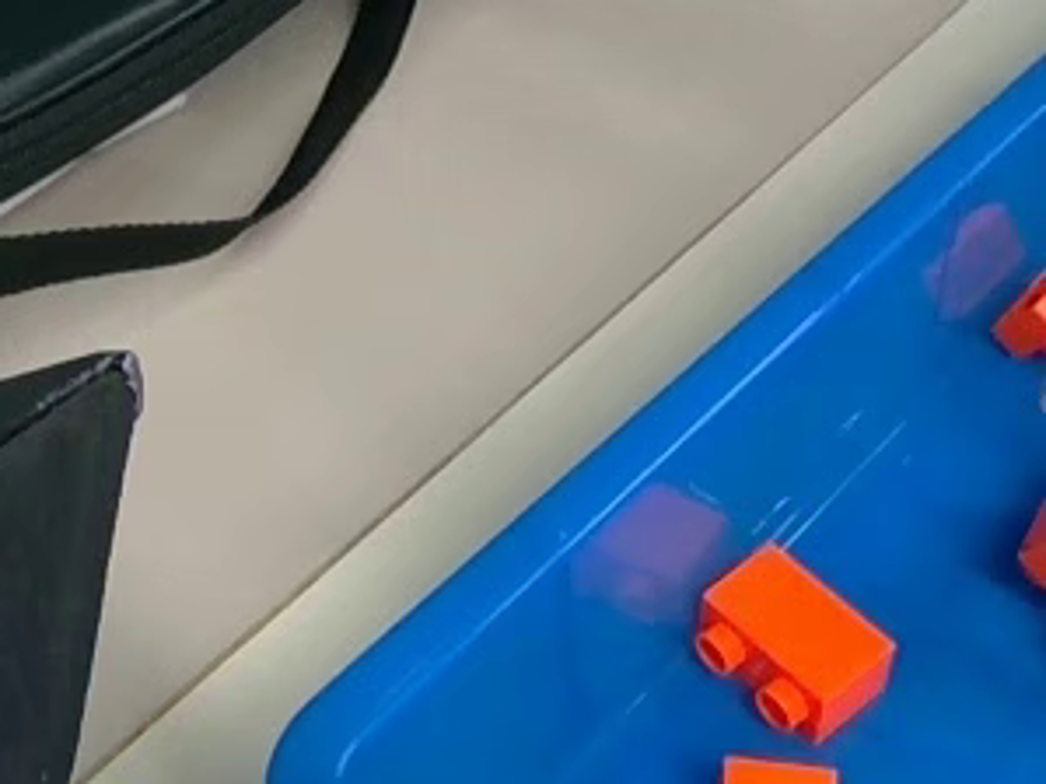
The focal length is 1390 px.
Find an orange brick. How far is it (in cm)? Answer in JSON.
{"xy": [778, 628], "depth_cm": 23.6}
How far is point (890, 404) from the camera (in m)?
0.276
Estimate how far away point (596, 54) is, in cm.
39.4
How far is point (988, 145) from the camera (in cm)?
26.3
